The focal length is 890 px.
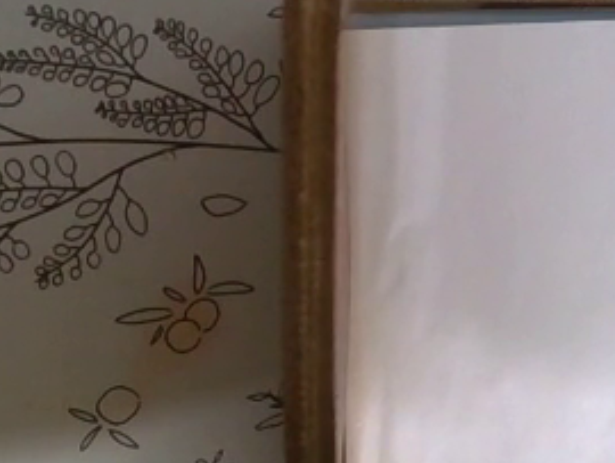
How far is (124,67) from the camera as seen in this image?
0.368ft

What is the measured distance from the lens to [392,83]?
0.379ft

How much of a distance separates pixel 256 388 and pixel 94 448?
2.5 cm

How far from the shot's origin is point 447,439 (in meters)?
0.125

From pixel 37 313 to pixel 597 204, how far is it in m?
0.074

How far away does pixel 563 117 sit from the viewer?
4.52 inches

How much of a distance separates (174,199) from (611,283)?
0.059 meters

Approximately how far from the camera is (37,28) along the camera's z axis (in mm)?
106

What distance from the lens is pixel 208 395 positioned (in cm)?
12.6

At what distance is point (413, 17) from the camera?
126 millimetres

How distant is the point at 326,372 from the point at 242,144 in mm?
60

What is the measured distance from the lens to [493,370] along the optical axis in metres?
0.123

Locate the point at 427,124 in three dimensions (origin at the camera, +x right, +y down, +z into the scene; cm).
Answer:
(1.6, -1.4, 11.6)

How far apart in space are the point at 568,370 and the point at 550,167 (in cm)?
2.8

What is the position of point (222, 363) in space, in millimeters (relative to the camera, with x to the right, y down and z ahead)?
(-12, 19, 127)

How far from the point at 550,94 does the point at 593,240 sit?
0.020 m

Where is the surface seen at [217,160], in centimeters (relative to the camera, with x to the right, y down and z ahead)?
(-1.2, -1.0, 12.1)

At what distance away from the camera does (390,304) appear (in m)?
0.122
